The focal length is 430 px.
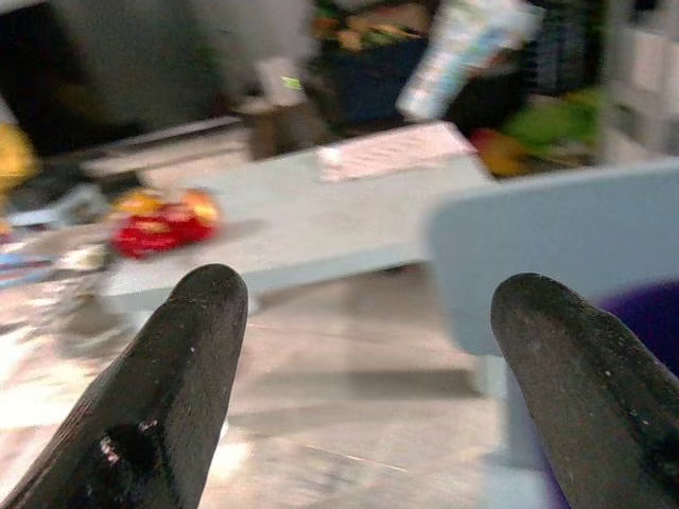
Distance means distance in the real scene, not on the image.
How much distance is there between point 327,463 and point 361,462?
72 mm

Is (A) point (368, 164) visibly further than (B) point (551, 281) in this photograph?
Yes

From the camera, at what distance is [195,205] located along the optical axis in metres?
0.812

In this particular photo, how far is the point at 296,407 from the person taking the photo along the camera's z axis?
1.030 meters

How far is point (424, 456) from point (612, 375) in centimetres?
91.4

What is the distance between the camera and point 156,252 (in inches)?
33.14

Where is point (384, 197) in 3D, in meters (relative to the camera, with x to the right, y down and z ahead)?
(0.083, -0.108, 0.830)

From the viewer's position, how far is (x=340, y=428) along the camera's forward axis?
3.158 ft

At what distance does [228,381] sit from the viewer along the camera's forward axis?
0.287 feet

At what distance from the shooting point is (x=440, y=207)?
43.2 cm

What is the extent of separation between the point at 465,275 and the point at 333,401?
674mm

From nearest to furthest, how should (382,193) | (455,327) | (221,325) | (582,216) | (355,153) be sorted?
(221,325) < (582,216) < (455,327) < (382,193) < (355,153)

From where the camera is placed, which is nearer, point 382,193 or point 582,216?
point 582,216

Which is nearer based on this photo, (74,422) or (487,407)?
(74,422)

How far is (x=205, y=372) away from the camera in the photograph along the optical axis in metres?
0.071

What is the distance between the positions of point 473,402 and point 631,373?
3.167 ft

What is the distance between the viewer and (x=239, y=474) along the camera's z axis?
922mm

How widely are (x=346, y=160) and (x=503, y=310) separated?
36.38 inches

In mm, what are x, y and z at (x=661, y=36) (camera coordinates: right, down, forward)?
(759, -515, 1015)

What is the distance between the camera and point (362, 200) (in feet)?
2.749

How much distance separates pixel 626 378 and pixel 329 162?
0.969 meters

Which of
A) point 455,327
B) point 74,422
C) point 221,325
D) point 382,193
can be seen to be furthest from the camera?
point 382,193

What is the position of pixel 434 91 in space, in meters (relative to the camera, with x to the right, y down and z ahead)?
(0.266, -0.462, 1.222)
